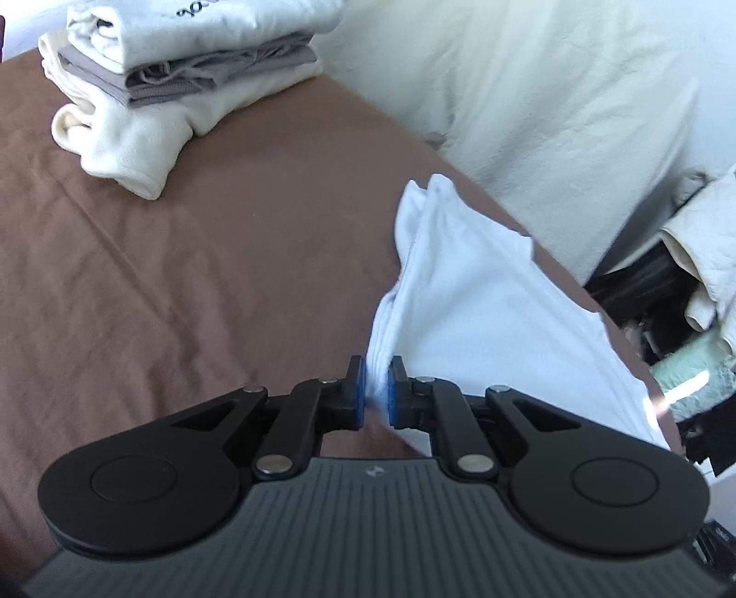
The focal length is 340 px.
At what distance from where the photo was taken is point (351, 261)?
0.267 m

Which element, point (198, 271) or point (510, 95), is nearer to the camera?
point (198, 271)

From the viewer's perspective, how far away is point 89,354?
0.132 m

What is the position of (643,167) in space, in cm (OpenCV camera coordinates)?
(56.7, -28.5, 50.9)

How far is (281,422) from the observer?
8.0 centimetres

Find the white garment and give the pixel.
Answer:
(483, 318)

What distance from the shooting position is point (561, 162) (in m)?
0.563

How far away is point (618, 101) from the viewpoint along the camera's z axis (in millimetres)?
450

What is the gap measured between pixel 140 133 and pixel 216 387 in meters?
0.182

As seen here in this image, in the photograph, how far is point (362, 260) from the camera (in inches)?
10.71

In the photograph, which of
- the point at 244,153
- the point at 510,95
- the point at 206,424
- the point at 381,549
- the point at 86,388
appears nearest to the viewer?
the point at 381,549

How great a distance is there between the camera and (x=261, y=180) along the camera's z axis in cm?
26.4

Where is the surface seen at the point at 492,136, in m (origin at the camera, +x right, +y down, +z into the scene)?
(0.223, -0.309, 0.557)

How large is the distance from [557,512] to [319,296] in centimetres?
20.3

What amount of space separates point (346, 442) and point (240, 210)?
177 mm

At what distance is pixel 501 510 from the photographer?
4.9cm

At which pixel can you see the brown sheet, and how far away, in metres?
(207, 276), 0.197 metres

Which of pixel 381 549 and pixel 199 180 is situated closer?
pixel 381 549

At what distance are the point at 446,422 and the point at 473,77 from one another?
636 millimetres
